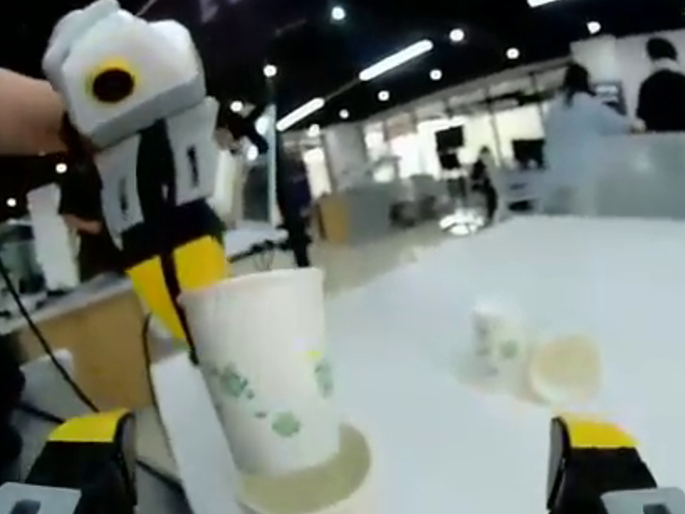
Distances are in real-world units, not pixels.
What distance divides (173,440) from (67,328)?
1696 millimetres

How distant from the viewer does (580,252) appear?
64.1 cm

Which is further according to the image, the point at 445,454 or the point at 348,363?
the point at 348,363

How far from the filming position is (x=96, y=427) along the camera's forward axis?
0.253 feet

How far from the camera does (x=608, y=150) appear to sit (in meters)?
0.856

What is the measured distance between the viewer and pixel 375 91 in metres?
5.009

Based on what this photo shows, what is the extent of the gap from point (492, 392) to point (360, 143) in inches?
203.68

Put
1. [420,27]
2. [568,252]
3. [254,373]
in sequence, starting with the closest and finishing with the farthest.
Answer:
[254,373] → [568,252] → [420,27]

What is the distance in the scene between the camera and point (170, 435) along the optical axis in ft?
1.088

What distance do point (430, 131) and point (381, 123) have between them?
29.27 inches

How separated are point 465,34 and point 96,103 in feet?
15.874

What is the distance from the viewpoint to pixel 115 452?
0.223 feet

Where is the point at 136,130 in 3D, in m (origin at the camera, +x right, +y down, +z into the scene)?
(-0.118, -0.074, 0.172)

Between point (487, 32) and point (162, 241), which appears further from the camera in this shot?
point (487, 32)

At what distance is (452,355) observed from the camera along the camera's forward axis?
1.328 feet

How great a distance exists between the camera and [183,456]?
0.295 metres

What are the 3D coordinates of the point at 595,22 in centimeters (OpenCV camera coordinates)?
(321.4, -299.2, 291.4)

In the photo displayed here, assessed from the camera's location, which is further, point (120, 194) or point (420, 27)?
point (420, 27)

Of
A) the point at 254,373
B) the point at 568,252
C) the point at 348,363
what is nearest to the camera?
the point at 254,373

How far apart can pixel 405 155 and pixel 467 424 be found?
5199 millimetres

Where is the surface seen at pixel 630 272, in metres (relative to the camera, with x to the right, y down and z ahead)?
(0.503, 0.025, 0.473)

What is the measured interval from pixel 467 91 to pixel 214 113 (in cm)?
560.7

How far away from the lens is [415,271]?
784 mm
